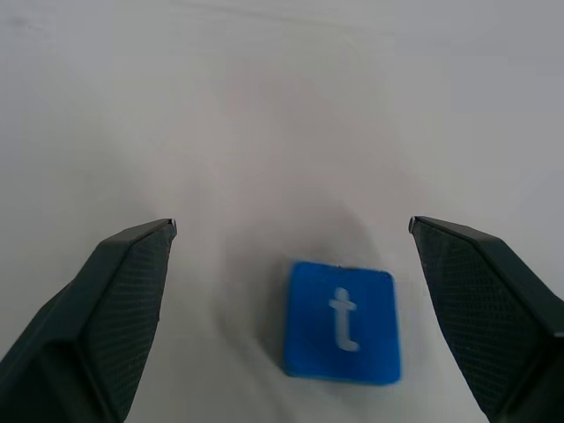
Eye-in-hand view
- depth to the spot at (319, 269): 112 millimetres.
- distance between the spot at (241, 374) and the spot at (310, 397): 21 millimetres.
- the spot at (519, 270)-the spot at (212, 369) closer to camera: The spot at (519, 270).
